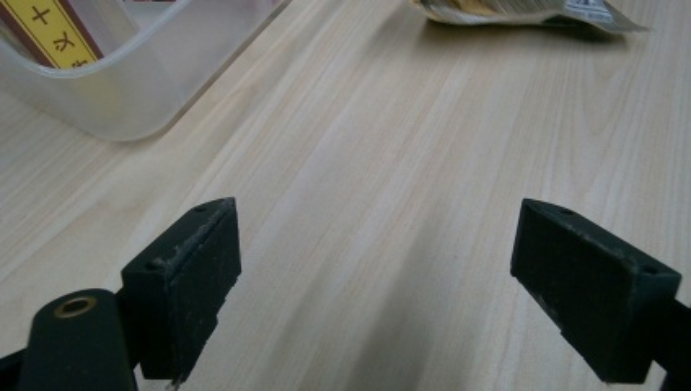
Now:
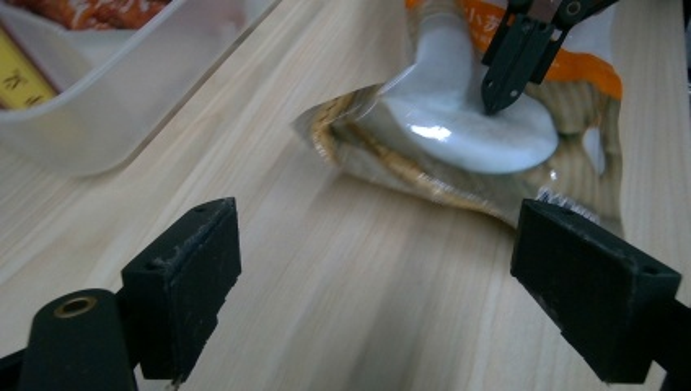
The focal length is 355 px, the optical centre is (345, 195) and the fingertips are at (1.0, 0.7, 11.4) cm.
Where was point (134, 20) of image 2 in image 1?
out of view
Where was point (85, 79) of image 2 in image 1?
[131, 42]
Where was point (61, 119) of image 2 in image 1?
[104, 82]
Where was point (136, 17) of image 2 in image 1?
out of view
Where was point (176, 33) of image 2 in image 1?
[216, 2]
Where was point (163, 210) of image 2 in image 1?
[200, 179]
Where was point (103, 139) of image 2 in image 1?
[143, 104]
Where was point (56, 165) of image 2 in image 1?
[97, 130]
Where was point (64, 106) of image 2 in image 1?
[109, 68]
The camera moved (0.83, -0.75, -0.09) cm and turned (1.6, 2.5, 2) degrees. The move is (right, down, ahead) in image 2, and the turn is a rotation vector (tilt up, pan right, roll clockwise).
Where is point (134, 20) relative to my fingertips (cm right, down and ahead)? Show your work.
Match in image 1: out of view, so can't triangulate
Depth by eye ≈ 21.0 cm
Right of the camera ≈ -12.6 cm
Down from the camera ≈ -10.5 cm
From the fingertips = (right, down, depth) - fingertips = (-12.6, -10.5, 21.0) - (1.0, 0.7, 11.4) = (-13.6, -11.2, 9.6) cm
Between the fingers? no
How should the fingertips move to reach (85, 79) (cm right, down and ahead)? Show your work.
Match in image 1: (131, 42)
Lens distortion: small
With the camera's turn undone = (131, 42) rotated by (-1.6, -2.5, -2) degrees = (107, 57)
Disparity in x = 107 - 85 = 22 px
Pixels from centre = 107 - 345 = -238 px
Depth = (focal length × move right - pixels from centre × move ahead) / disparity = (355 × 0.83 - (-238) × (-0.09)) / 22 = (294.65 - 21.42) / 22 = 273.23 / 22 = 12.4 cm
Right of the camera ≈ -9.2 cm
Down from the camera ≈ -4.2 cm
From the fingertips = (right, down, depth) - fingertips = (-9.2, -4.2, 12.4) - (1.0, 0.7, 11.4) = (-10.2, -4.9, 1.0) cm
Between the fingers? no
